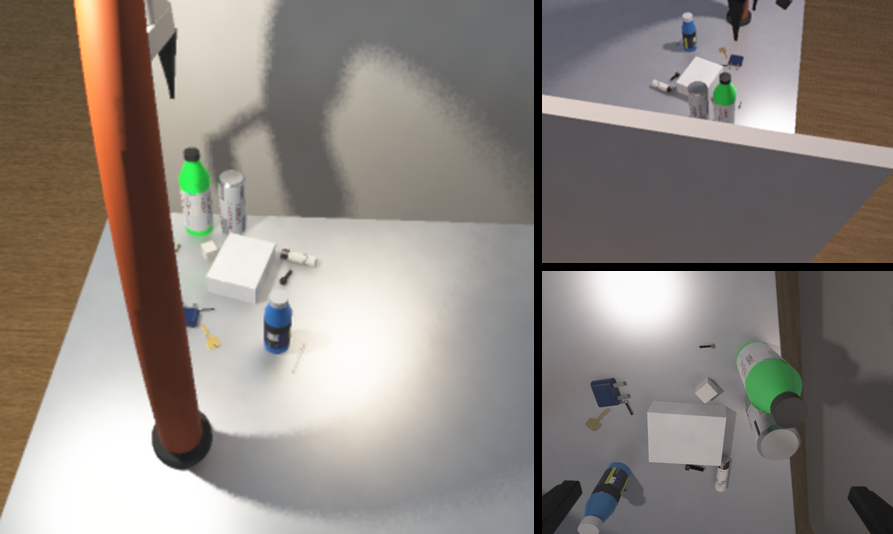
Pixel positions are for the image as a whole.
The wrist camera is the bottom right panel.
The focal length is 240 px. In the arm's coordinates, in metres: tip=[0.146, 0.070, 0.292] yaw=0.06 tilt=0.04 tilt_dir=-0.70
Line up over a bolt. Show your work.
Bolt: at (707, 346)
Going straight down, the gripper lands at: (712, 347)
Offset right in the image ≈ -0.007 m
Offset up in the image ≈ 0.001 m
Image right, in the arm's axes = (cos(yaw), sin(yaw)) = (cos(0.06), sin(0.06)) = (0.998, 0.060)
Image up, in the arm's axes = (-sin(yaw), cos(yaw)) = (-0.060, 0.998)
Move = offset right × image right + offset up × image up = -0.007 × (0.998, 0.060) + 0.001 × (-0.060, 0.998) = (-0.007, 0.001) m
Target = tip + move = (0.146, 0.070) + (-0.007, 0.001) = (0.139, 0.071) m
Distance to move = √((-0.007)² + 0.001²) = 0.007 m
Already lined up (within 0.02 m)? 0.007 < 0.02, so yes
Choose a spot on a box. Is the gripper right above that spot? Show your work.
Box: at (685, 433)
Going straight down, the gripper lands at: (712, 347)
Offset right in the image ≈ -0.041 m
Offset up in the image ≈ -0.129 m
Image right, in the arm's axes = (cos(yaw), sin(yaw)) = (cos(0.06), sin(0.06)) = (0.998, 0.060)
Image up, in the arm's axes = (-sin(yaw), cos(yaw)) = (-0.060, 0.998)
Move = offset right × image right + offset up × image up = -0.041 × (0.998, 0.060) + (-0.129) × (-0.060, 0.998) = (-0.033, -0.131) m
Target = tip + move = (0.146, 0.070) + (-0.033, -0.131) = (0.113, -0.061) m
Distance to move = √((-0.033)² + (-0.131)²) = 0.135 m
Lined up (within 0.02 m)? 0.135 ≥ 0.02, so no
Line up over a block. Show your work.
Block: at (706, 390)
Going straight down, the gripper lands at: (712, 347)
Offset right in the image ≈ -0.009 m
Offset up in the image ≈ -0.063 m
Image right, in the arm's axes = (cos(yaw), sin(yaw)) = (cos(0.06), sin(0.06)) = (0.998, 0.060)
Image up, in the arm's axes = (-sin(yaw), cos(yaw)) = (-0.060, 0.998)
Move = offset right × image right + offset up × image up = -0.009 × (0.998, 0.060) + (-0.063) × (-0.060, 0.998) = (-0.005, -0.063) m
Target = tip + move = (0.146, 0.070) + (-0.005, -0.063) = (0.141, 0.007) m
Distance to move = √((-0.005)² + (-0.063)²) = 0.063 m
Already lined up (within 0.02 m)? 0.063 ≥ 0.02, so no
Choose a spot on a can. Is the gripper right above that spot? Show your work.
Can: at (771, 434)
Going straight down, the gripper lands at: (712, 347)
Offset right in the image ≈ 0.070 m
Offset up in the image ≈ -0.075 m
Image right, in the arm's axes = (cos(yaw), sin(yaw)) = (cos(0.06), sin(0.06)) = (0.998, 0.060)
Image up, in the arm's axes = (-sin(yaw), cos(yaw)) = (-0.060, 0.998)
Move = offset right × image right + offset up × image up = 0.070 × (0.998, 0.060) + (-0.075) × (-0.060, 0.998) = (0.074, -0.071) m
Target = tip + move = (0.146, 0.070) + (0.074, -0.071) = (0.220, -0.001) m
Distance to move = √(0.074² + (-0.071)²) = 0.103 m
Lined up (within 0.02 m)? 0.103 ≥ 0.02, so no
